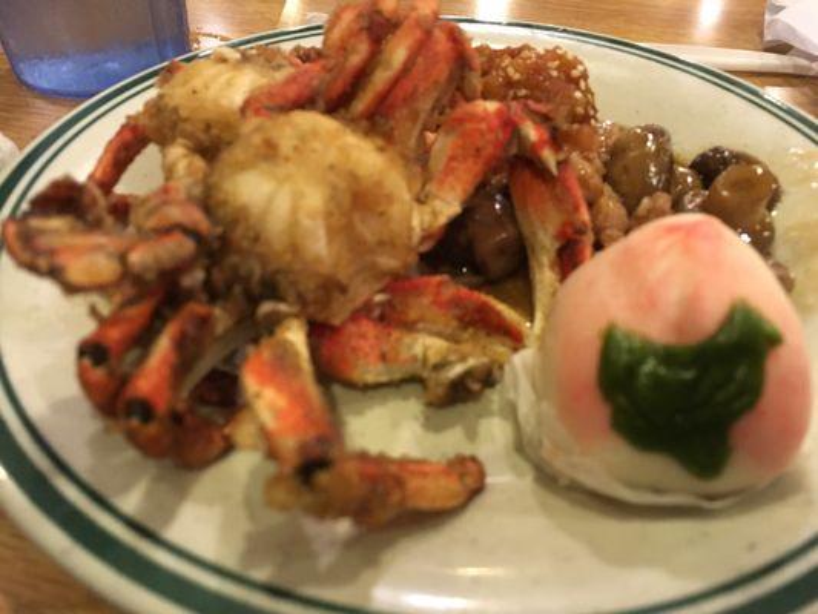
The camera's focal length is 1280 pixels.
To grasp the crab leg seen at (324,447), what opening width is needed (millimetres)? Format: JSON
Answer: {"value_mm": 22}
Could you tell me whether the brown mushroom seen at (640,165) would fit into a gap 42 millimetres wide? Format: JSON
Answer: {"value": true}
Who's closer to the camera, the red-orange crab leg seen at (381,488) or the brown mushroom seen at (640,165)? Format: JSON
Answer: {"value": "red-orange crab leg"}
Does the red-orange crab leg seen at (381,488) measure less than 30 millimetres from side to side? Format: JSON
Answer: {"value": true}
